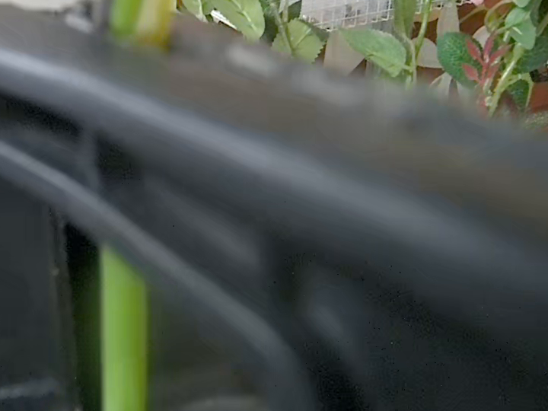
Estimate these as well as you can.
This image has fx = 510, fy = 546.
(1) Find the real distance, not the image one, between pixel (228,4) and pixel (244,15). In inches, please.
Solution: 0.5 inches
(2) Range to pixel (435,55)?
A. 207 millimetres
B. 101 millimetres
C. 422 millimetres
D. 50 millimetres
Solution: C.
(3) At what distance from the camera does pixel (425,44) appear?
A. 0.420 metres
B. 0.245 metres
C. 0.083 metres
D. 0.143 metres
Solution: A.
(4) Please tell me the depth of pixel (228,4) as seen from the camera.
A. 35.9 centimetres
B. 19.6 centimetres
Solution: A.
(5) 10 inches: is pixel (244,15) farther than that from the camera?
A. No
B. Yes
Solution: B.
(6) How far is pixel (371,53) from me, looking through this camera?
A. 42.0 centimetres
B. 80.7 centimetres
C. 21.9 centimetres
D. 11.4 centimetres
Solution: A.
